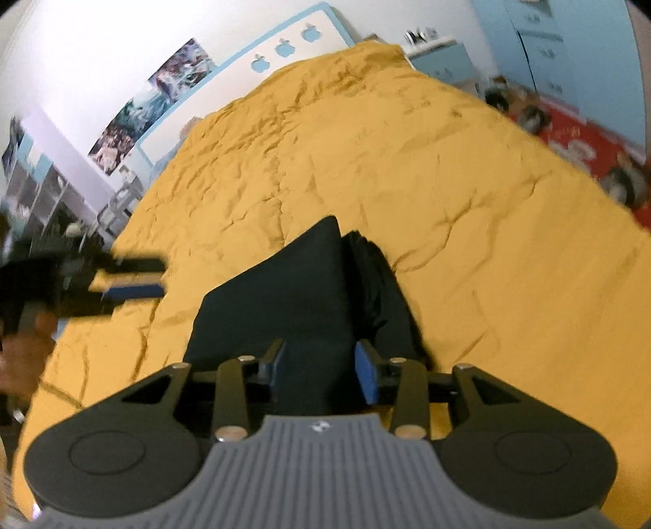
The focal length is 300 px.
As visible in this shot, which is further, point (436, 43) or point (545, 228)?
point (436, 43)

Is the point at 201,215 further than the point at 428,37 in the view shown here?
No

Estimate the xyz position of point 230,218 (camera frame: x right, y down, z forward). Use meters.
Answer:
(-0.196, -0.115, 0.613)

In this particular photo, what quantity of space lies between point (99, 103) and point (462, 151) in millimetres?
2404

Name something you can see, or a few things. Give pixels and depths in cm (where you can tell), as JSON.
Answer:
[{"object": "bedspread", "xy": [407, 163], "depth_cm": 35.8}, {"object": "poster wall", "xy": [159, 94], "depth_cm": 152.9}, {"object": "pants", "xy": [301, 285]}, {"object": "red box", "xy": [590, 147]}, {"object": "headboard", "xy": [285, 45], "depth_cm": 135.4}]

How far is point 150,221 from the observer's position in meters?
1.165

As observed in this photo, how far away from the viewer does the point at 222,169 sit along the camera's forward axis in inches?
42.30

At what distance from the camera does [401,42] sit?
4.437 ft

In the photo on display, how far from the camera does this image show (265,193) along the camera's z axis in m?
0.579

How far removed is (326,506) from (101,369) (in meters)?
0.714

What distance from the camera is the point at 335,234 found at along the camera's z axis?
24.8 cm

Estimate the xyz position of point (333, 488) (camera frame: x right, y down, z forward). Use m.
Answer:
(0.002, 0.038, 0.043)

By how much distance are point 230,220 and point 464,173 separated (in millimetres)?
470

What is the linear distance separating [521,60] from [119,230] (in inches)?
110.17

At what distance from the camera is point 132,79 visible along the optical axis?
1.418 meters

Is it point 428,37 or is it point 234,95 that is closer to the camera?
point 428,37

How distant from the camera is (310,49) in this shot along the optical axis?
1367 mm

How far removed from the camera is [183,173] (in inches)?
49.57
